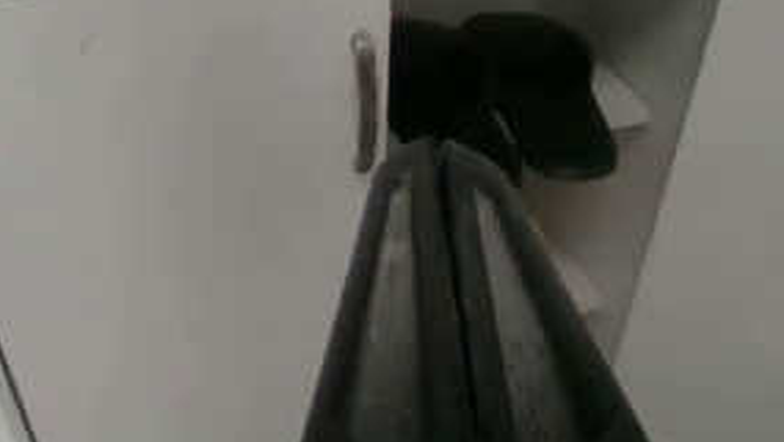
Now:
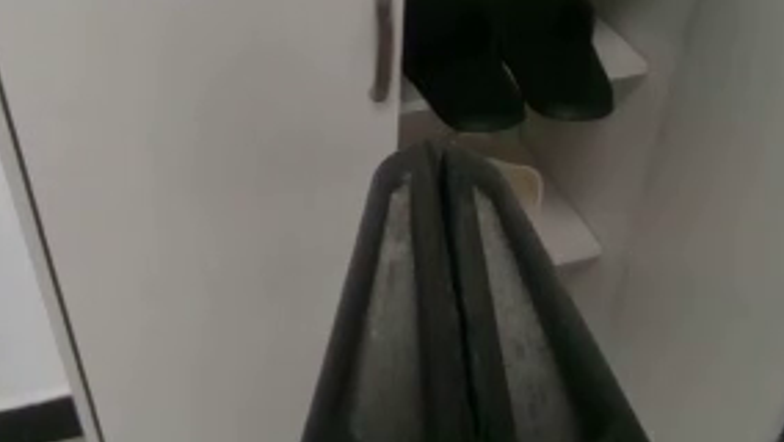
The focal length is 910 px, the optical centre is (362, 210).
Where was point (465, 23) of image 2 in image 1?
[452, 63]
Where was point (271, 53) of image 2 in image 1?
[243, 125]
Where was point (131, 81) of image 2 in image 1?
[84, 161]
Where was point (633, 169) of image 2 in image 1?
[637, 220]
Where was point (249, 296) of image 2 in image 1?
[226, 377]
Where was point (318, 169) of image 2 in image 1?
[298, 244]
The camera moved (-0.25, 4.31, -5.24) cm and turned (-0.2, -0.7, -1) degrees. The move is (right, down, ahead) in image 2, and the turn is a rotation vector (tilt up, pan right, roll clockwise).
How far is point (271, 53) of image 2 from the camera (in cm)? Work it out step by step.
Match in image 1: (243, 125)
Lens distortion: small
Without the rotation = (243, 125) rotated by (0.2, 0.7, 1) degrees = (256, 120)
Disparity in y = 120 - 53 = 67 px
Pixels from centre = 120 - 210 = -90 px
Depth = (focal length × move down - pixels from centre × move ahead) / disparity = (910 × 4.31 - (-90) × (-5.24)) / 67 = (3922.1 - 471.6) / 67 = 3450.5 / 67 = 51.5 cm
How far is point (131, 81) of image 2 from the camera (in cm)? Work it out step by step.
Match in image 1: (84, 161)
Lens distortion: small
Without the rotation = (84, 161) rotated by (0.2, 0.7, 1) degrees = (97, 153)
Disparity in y = 153 - 81 = 72 px
Pixels from centre = 153 - 210 = -57 px
Depth = (focal length × move down - pixels from centre × move ahead) / disparity = (910 × 4.31 - (-57) × (-5.24)) / 72 = (3922.1 - 298.68) / 72 = 3623.42 / 72 = 50.3 cm
